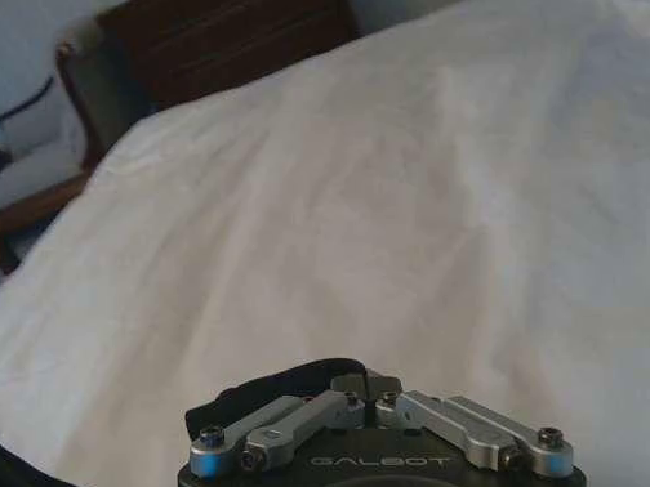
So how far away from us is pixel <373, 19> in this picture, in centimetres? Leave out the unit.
286.7
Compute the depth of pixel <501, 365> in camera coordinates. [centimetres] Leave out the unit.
30.8
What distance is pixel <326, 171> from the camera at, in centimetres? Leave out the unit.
62.5
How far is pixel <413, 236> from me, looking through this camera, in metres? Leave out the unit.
0.451
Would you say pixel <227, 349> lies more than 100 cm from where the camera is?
no
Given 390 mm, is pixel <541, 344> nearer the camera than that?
yes
